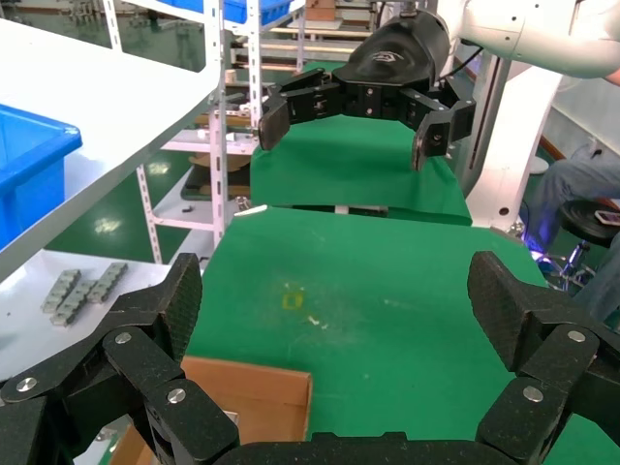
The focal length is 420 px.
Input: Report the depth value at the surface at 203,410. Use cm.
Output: 8.2
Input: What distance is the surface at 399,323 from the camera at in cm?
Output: 64.5
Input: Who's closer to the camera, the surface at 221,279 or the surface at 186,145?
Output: surface at 221,279
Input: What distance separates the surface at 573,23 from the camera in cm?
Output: 52.6
